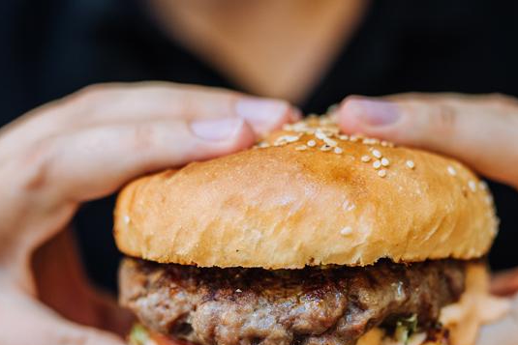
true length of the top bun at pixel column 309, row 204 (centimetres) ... 9.7
